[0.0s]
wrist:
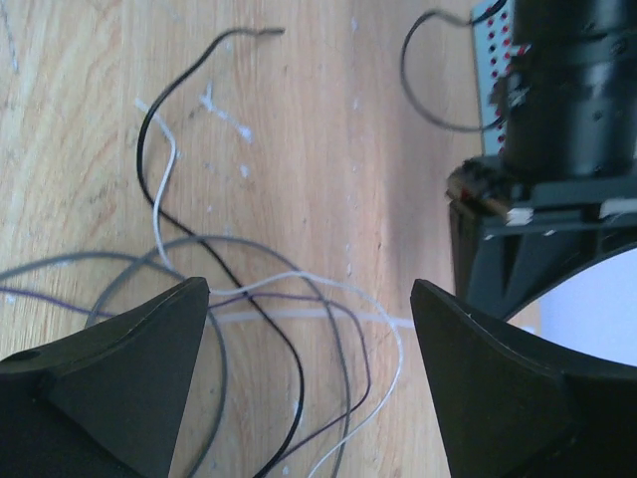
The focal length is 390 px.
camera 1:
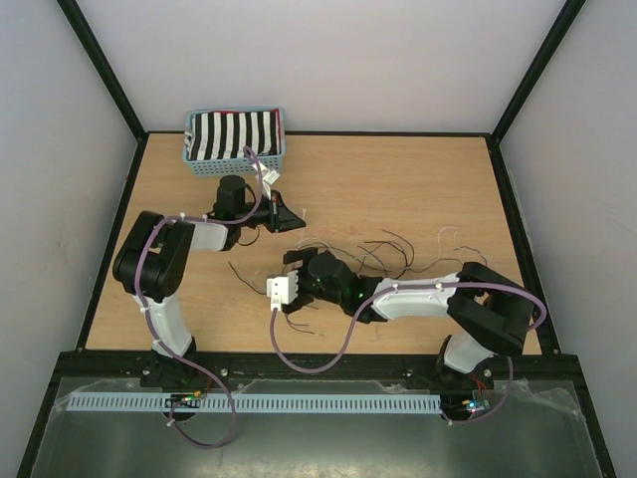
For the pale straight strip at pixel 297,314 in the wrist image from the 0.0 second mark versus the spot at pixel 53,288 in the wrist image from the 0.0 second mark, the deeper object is the pale straight strip at pixel 297,314 in the wrist image from the 0.0 second mark.
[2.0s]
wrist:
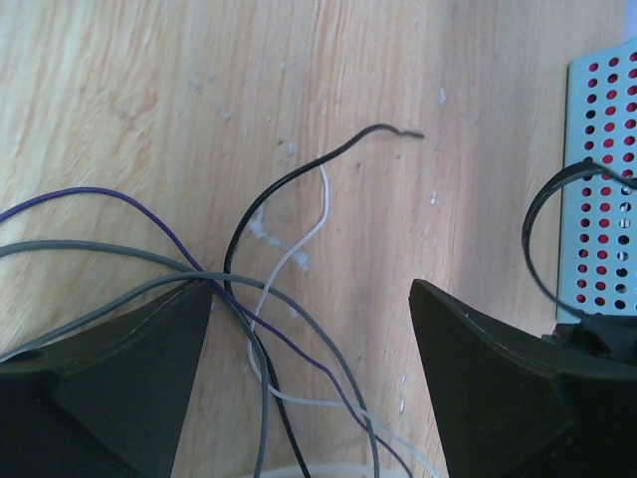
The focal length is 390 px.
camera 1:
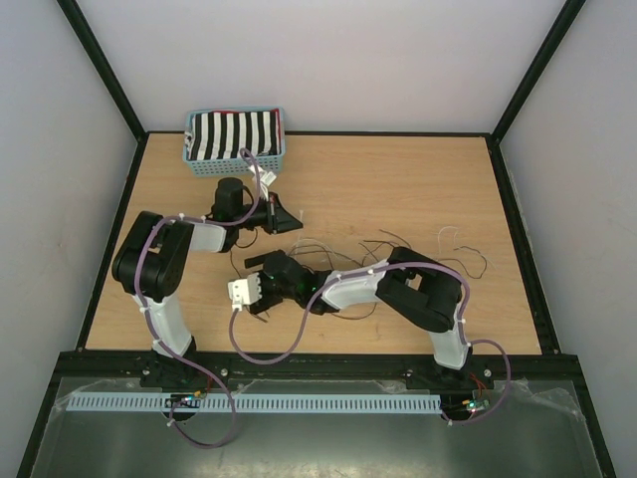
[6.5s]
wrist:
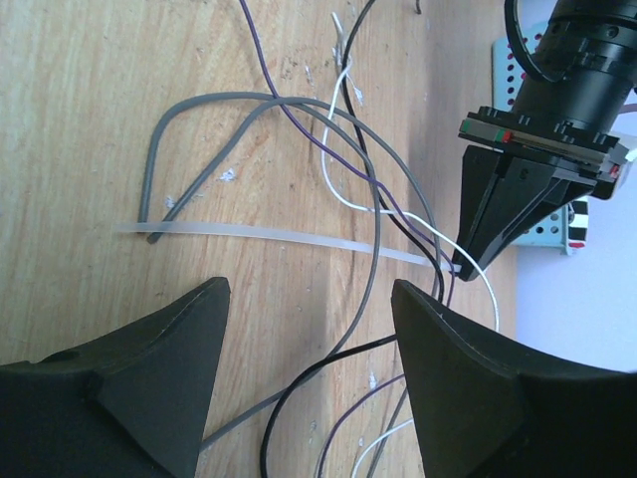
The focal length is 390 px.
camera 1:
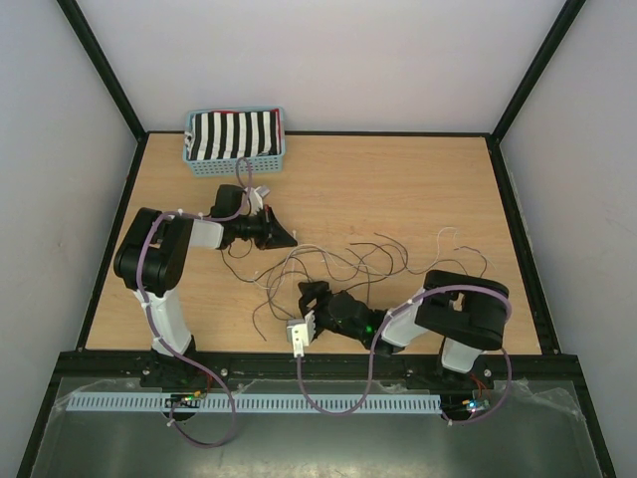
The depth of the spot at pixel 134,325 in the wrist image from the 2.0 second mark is 94 millimetres.
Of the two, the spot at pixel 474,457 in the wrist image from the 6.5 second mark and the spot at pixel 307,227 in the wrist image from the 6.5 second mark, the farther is the spot at pixel 307,227 in the wrist image from the 6.5 second mark.
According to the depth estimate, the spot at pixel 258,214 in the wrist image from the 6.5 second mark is 173 millimetres from the camera.
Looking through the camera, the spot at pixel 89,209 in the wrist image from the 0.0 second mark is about 181 millimetres away.
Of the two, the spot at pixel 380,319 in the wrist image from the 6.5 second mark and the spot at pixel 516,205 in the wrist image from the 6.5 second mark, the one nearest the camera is the spot at pixel 516,205 in the wrist image from the 6.5 second mark.
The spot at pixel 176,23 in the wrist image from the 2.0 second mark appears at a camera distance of 143 millimetres.
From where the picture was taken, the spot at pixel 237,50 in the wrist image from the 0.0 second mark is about 240 millimetres away.
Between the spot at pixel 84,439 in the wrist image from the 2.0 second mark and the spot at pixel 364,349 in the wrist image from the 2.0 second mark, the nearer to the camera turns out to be the spot at pixel 84,439 in the wrist image from the 2.0 second mark.
